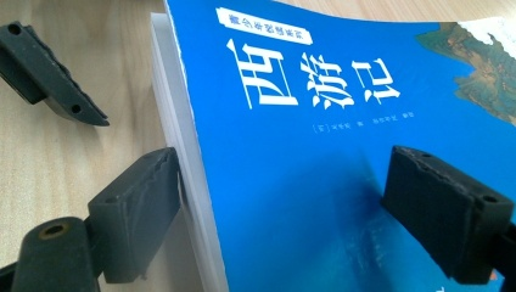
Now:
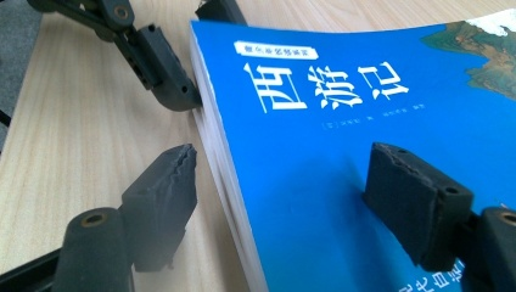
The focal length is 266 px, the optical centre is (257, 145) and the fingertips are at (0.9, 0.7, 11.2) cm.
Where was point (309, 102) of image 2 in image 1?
[300, 98]
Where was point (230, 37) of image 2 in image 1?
[212, 3]
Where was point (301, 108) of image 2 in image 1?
[291, 105]
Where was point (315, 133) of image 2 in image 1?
[304, 136]
